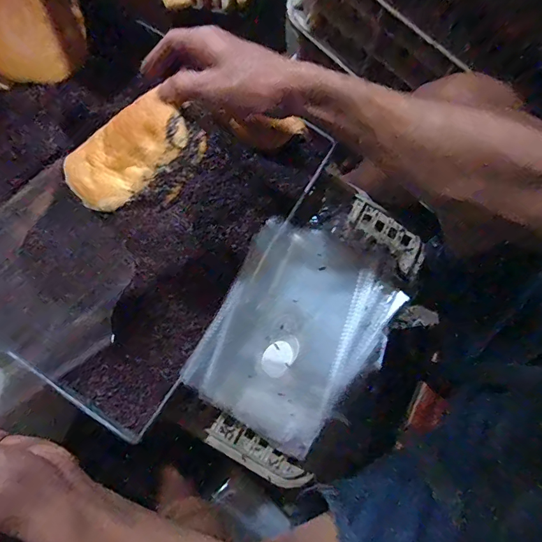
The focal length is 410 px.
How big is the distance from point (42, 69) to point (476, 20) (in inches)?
19.85

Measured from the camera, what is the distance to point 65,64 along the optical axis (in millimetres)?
543

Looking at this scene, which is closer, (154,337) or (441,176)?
(441,176)

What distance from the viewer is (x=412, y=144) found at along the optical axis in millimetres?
319

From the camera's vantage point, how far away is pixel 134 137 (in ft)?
1.221

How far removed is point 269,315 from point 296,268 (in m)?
0.066

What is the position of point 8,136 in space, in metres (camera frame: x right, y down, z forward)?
(-0.337, -0.173, 0.532)

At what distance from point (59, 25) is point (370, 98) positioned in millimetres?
440

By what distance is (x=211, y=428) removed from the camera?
532 mm

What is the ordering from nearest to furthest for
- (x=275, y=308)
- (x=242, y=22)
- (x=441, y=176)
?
(x=441, y=176) → (x=275, y=308) → (x=242, y=22)

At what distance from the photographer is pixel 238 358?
48.4cm

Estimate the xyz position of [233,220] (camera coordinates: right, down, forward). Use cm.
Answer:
(-5.0, -6.6, 54.4)

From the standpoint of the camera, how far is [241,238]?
0.542m

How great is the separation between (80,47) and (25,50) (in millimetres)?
67

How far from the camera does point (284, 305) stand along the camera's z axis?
497 millimetres

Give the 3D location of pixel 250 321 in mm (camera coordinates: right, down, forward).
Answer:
(-25, 60, 491)

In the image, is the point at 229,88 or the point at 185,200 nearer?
the point at 229,88

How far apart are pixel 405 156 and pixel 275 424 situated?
326 mm

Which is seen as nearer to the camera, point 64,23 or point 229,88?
point 229,88

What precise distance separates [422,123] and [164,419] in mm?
452

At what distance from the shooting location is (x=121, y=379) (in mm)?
498

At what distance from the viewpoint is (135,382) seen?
503mm

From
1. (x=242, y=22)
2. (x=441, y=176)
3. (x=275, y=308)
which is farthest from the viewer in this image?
(x=242, y=22)
